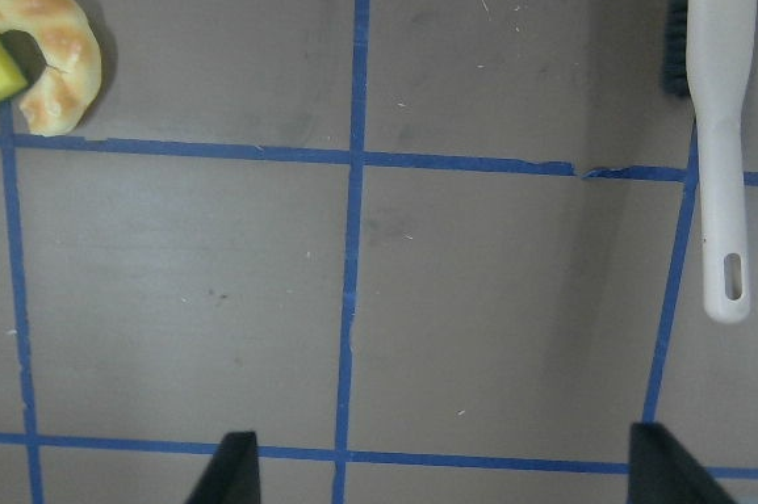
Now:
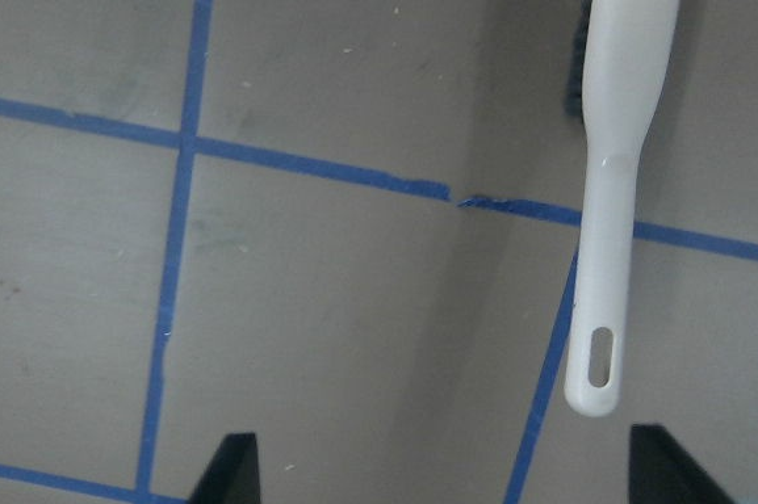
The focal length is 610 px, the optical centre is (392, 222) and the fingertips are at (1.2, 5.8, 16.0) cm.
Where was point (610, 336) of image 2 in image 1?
[738, 259]
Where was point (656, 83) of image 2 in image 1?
[747, 59]
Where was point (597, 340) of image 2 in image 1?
[728, 264]
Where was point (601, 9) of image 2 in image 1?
[697, 7]
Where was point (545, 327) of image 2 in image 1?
[663, 268]
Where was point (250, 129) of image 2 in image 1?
[407, 140]
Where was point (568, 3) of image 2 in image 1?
[656, 4]
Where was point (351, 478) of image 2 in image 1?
[512, 415]
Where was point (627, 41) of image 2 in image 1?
[721, 31]
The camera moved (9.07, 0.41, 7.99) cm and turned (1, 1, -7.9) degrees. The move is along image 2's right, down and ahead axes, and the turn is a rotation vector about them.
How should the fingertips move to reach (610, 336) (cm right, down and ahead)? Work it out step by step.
Same point in image 1: (738, 259)
Lens distortion: small
Corrected for the turn = (738, 259) rotated by (-1, -1, 7.9) degrees = (716, 315)
Shift in x = 716 − 610 = 106 px
Pixels from centre = 716 − 392 = 324 px
Depth = (focal length × move right − pixels from centre × move ahead) ÷ shift = (610 × 9.07 − 324 × 7.99) ÷ 106 = (5532.7 − 2588.76) ÷ 106 = 2943.94 ÷ 106 = 27.8 cm
Right of the camera = (x − centre x) × depth ÷ focal length = (610 − 392) × 27.8 ÷ 610 = 9.9 cm
Down from the camera = (y − centre y) × depth ÷ focal length = (336 − 222) × 27.8 ÷ 610 = 5.2 cm
Offset = (right, down, depth) − fingertips = (9.9, 5.2, 27.8) − (1.2, 5.8, 16.0) = (8.7, -0.6, 11.8) cm
Between the fingers? no
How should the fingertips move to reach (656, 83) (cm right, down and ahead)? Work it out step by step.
Same point in image 1: (747, 59)
Lens distortion: small
Corrected for the turn = (747, 59) rotated by (-1, -1, 7.9) degrees = (750, 121)
Shift in x = 750 − 656 = 94 px
Pixels from centre = 750 − 392 = 358 px
Depth = (focal length × move right − pixels from centre × move ahead) ÷ shift = (610 × 9.07 − 358 × 7.99) ÷ 94 = (5532.7 − 2860.42) ÷ 94 = 2672.28 ÷ 94 = 28.4 cm
Right of the camera = (x − centre x) × depth ÷ focal length = (656 − 392) × 28.4 ÷ 610 = 12.3 cm
Down from the camera = (y − centre y) × depth ÷ focal length = (83 − 222) × 28.4 ÷ 610 = -6.5 cm
Offset = (right, down, depth) − fingertips = (12.3, -6.5, 28.4) − (1.2, 5.8, 16.0) = (11.1, -12.3, 12.4) cm
Between the fingers? no
